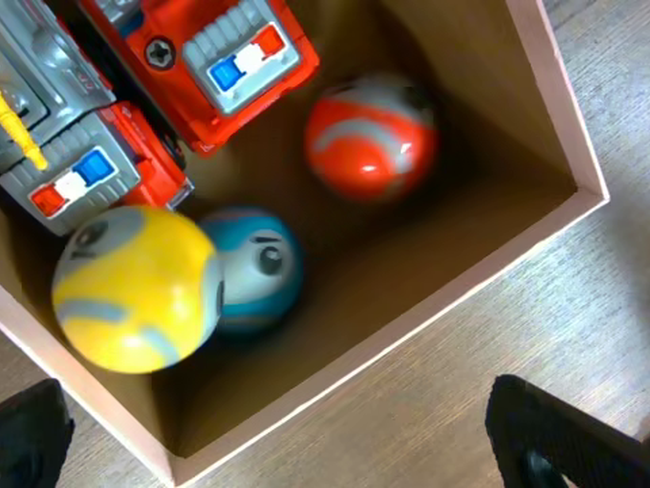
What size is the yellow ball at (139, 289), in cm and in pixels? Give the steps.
Real size ≈ 5.5 cm
Edges: (53, 289), (221, 289)
Apparent size = 221 - 53 = 168 px
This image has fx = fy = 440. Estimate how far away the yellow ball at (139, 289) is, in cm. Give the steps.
Distance from the camera = focal length · real size / apparent size = 440 · 5.5 / 168 = 14.4 cm
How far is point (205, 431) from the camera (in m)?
0.170
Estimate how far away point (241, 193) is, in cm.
23.1
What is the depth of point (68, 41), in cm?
14.9
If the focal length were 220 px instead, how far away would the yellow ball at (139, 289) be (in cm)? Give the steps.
Distance from the camera = focal length · real size / apparent size = 220 · 5.5 / 168 = 7.2 cm
